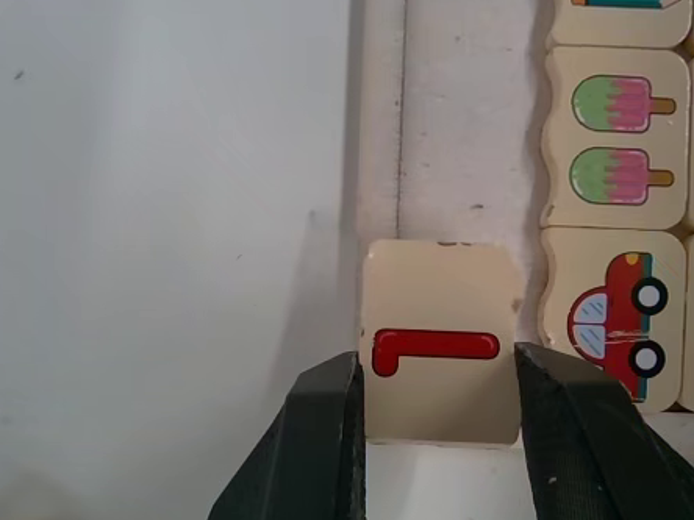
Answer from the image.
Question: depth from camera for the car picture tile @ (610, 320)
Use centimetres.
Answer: ~11.7 cm

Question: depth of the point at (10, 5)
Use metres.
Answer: ~0.134 m

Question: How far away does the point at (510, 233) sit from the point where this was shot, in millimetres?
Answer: ~121 mm

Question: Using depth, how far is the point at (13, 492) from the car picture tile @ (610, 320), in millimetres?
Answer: ~128 mm

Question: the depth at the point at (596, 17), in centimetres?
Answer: ~12.1 cm

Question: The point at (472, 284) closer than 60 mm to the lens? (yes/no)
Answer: no

